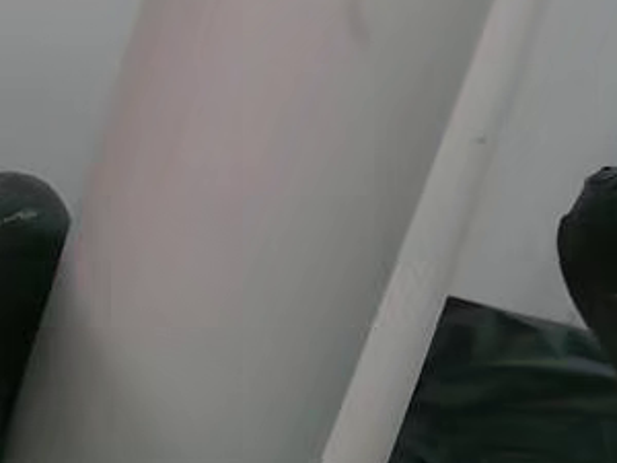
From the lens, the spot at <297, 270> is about 71 mm away.
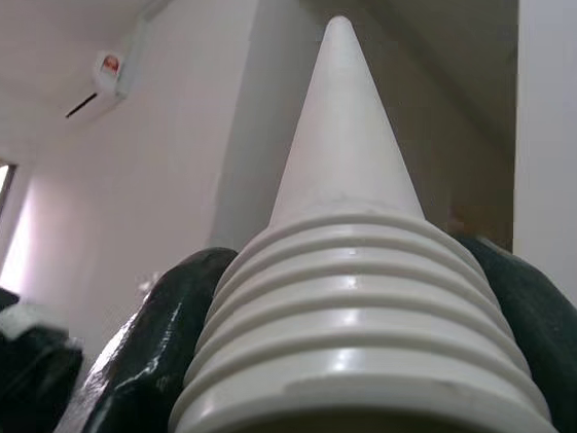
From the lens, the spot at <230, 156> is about 823 mm away.
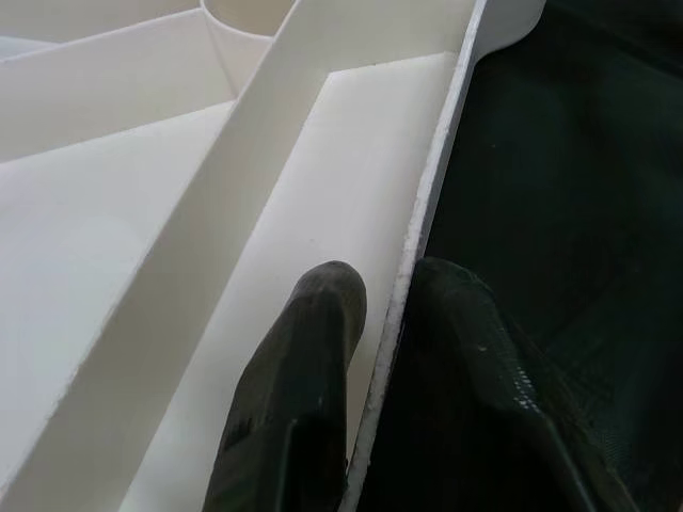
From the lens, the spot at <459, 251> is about 152 mm away.
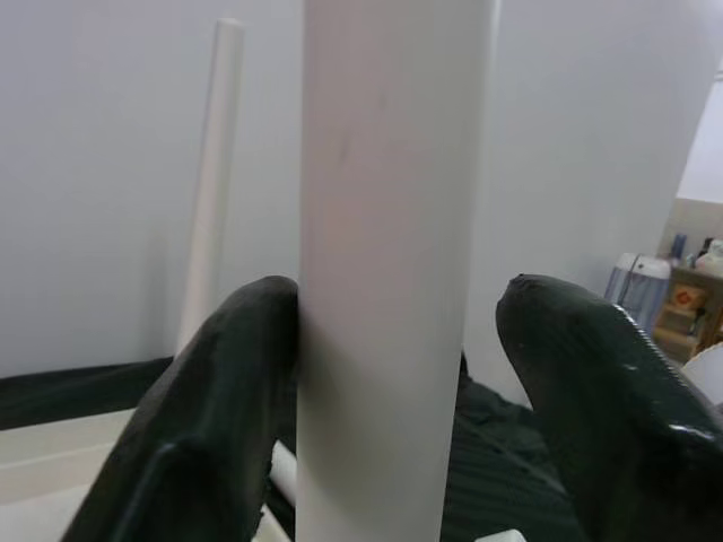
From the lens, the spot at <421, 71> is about 69 mm away.
